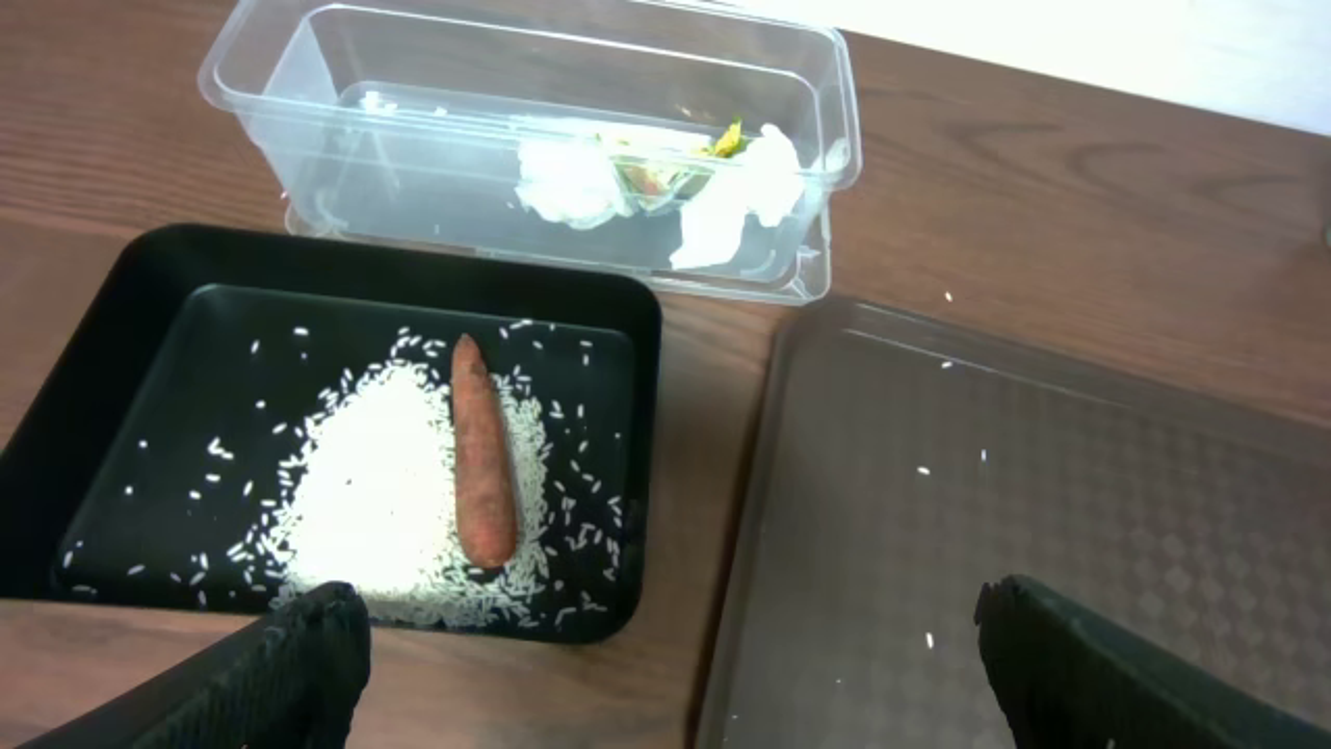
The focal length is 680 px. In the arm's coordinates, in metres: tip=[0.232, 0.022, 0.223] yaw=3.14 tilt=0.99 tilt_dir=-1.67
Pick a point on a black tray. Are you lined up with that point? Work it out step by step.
Black tray: at (159, 377)
Where the gripper would land if lowered straight down: (592, 716)
Error right in the picture ~ -0.229 m
Error up in the picture ~ 0.150 m
Picture right, in the arm's axes = (cos(yaw), sin(yaw)) = (cos(3.14), sin(3.14)) = (-1.000, 0.002)
Picture up, in the arm's axes = (-sin(yaw), cos(yaw)) = (-0.002, -1.000)
Move = error right * picture right + error up * picture up = -0.229 * (-1.000, 0.002) + 0.150 * (-0.002, -1.000) = (0.229, -0.150) m
Target = tip + move = (0.232, 0.022) + (0.229, -0.150) = (0.461, -0.128) m
Distance to move = sqrt(0.229**2 + (-0.150)**2) = 0.274 m
Lined up (within 0.02 m)? 0.274 >= 0.02, so no
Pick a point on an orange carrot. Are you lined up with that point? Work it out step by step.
Orange carrot: at (487, 510)
Where the gripper would land if lowered straight down: (592, 716)
Error right in the picture ~ -0.053 m
Error up in the picture ~ 0.080 m
Picture right, in the arm's axes = (cos(yaw), sin(yaw)) = (cos(3.14), sin(3.14)) = (-1.000, 0.002)
Picture up, in the arm's axes = (-sin(yaw), cos(yaw)) = (-0.002, -1.000)
Move = error right * picture right + error up * picture up = -0.053 * (-1.000, 0.002) + 0.080 * (-0.002, -1.000) = (0.053, -0.080) m
Target = tip + move = (0.232, 0.022) + (0.053, -0.080) = (0.285, -0.058) m
Distance to move = sqrt(0.053**2 + (-0.080)**2) = 0.096 m
Lined up (within 0.02 m)? 0.096 >= 0.02, so no
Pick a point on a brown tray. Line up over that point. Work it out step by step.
Brown tray: at (1115, 487)
Where the gripper would land if lowered straight down: (592, 716)
Error right in the picture ~ 0.287 m
Error up in the picture ~ 0.118 m
Picture right, in the arm's axes = (cos(yaw), sin(yaw)) = (cos(3.14), sin(3.14)) = (-1.000, 0.002)
Picture up, in the arm's axes = (-sin(yaw), cos(yaw)) = (-0.002, -1.000)
Move = error right * picture right + error up * picture up = 0.287 * (-1.000, 0.002) + 0.118 * (-0.002, -1.000) = (-0.287, -0.117) m
Target = tip + move = (0.232, 0.022) + (-0.287, -0.117) = (-0.055, -0.095) m
Distance to move = sqrt((-0.287)**2 + (-0.117)**2) = 0.310 m
Lined up already (within 0.02 m)? 0.310 >= 0.02, so no
